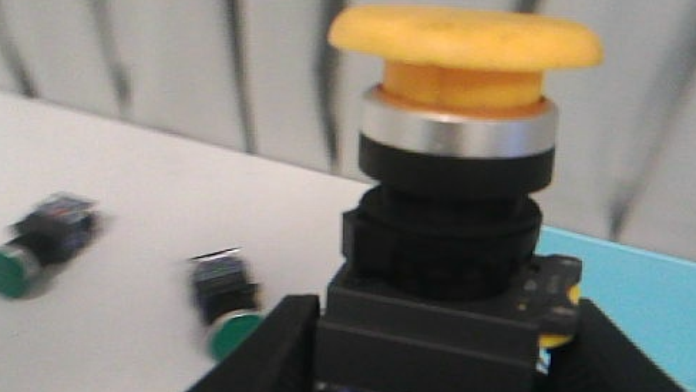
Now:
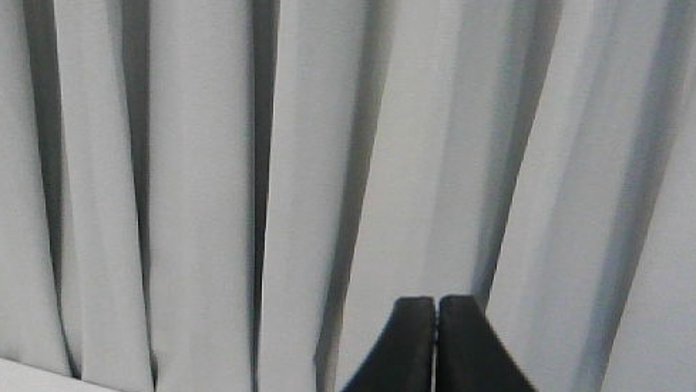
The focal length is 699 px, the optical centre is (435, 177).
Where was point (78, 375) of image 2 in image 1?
[33, 92]
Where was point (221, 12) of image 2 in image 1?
out of view
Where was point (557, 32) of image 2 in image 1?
out of view
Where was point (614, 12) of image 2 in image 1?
out of view
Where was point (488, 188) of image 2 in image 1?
out of view
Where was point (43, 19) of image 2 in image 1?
out of view
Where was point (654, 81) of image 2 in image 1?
out of view
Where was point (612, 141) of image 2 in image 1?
out of view
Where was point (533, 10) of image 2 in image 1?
out of view
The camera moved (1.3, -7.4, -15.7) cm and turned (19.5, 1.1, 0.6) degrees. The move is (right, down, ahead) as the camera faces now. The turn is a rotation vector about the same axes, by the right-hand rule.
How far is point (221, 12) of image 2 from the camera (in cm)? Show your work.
Match in image 1: out of view, so can't triangulate
Depth by eye ≈ 58.7 cm
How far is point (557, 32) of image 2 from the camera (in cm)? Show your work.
Match in image 1: out of view, so can't triangulate
Depth by eye ≈ 56.4 cm
